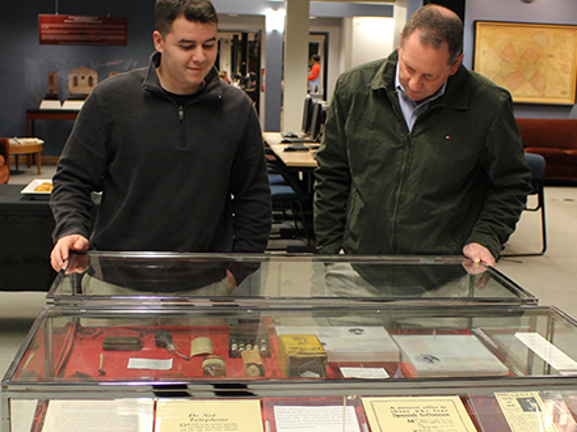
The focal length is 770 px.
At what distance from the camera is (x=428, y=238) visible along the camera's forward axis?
1.99m

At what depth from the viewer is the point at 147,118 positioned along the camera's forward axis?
193 centimetres

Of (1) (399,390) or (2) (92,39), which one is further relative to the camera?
(2) (92,39)

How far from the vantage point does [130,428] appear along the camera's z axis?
3.60ft

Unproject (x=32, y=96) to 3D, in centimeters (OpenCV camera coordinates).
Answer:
(-367, -172, 1121)

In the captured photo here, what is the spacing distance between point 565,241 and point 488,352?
231 inches

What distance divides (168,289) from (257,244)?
1.99 ft

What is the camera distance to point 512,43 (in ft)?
34.9

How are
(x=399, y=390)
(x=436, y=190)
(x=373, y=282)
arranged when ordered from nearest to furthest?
(x=399, y=390)
(x=373, y=282)
(x=436, y=190)

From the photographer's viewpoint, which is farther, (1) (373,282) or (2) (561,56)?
(2) (561,56)

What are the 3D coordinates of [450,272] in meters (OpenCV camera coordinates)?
(0.35, 0.12, 1.66)

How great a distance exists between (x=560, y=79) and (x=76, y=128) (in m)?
10.1

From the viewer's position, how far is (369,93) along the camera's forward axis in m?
2.03

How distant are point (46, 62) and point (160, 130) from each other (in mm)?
9971

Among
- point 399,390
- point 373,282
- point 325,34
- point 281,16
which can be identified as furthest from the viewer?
point 325,34

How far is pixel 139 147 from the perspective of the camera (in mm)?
1929

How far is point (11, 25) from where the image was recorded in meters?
11.0

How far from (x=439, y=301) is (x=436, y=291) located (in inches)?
2.3

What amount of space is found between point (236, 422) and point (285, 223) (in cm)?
612

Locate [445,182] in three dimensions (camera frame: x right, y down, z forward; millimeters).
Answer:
(404, -86, 1970)

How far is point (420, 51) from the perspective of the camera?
176 centimetres

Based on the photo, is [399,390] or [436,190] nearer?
[399,390]

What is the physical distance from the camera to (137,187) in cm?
194
